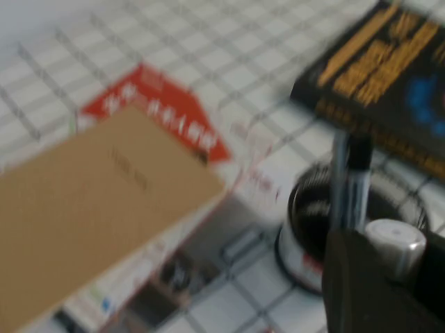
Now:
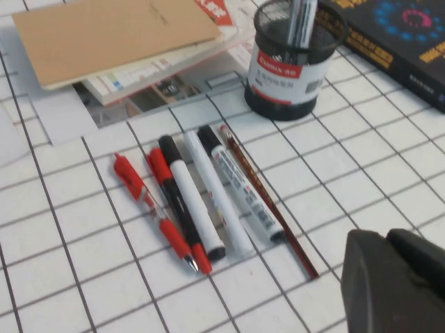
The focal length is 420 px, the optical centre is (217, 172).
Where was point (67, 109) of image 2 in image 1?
out of view
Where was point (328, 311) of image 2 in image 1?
out of view
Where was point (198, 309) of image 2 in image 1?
out of view
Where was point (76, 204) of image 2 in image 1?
out of view
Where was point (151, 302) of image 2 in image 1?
out of view
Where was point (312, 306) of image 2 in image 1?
out of view
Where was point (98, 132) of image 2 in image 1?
out of view
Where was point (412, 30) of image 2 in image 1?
out of view
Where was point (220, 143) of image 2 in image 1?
out of view
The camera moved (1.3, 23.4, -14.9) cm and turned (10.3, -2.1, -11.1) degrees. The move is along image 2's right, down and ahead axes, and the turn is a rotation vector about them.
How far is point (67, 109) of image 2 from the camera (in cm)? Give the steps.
Same point in image 1: out of view, so can't triangulate
Depth ~ 43.5 cm
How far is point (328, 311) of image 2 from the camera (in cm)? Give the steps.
Same point in image 1: out of view, so can't triangulate
Depth ~ 33.3 cm
